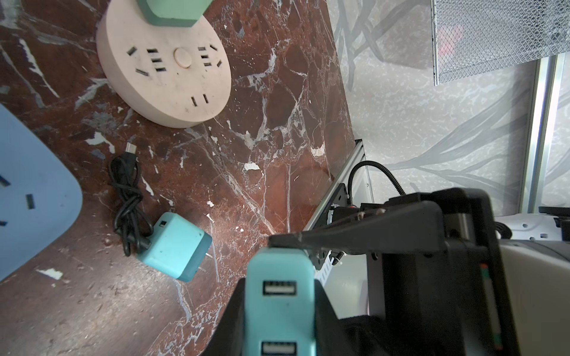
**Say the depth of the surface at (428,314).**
Looks like 3.7 in.

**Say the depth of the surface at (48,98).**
Looks like 5.1 in.

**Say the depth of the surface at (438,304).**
Looks like 3.5 in.

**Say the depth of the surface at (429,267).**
Looks like 3.7 in.

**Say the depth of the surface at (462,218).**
Looks like 3.8 in.

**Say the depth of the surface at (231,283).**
Looks like 9.4 in.

